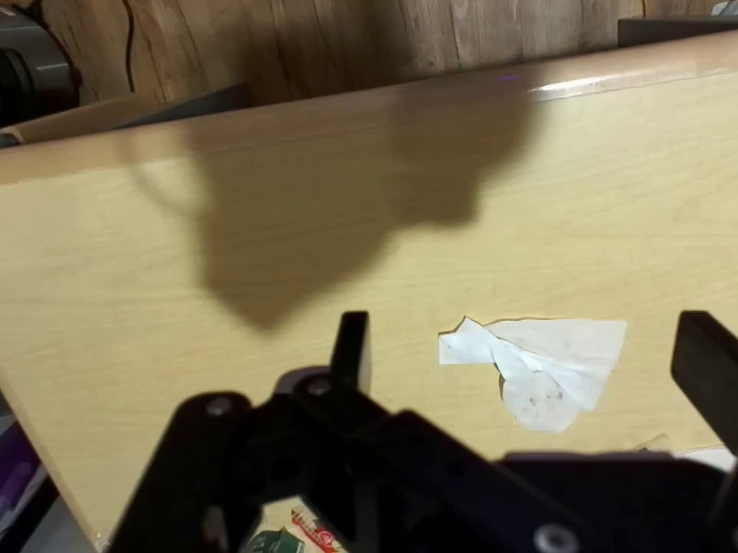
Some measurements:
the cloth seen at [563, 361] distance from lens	0.509 m.
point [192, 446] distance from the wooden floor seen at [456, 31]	1.139 m.
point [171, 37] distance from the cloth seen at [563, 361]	1.029 m.
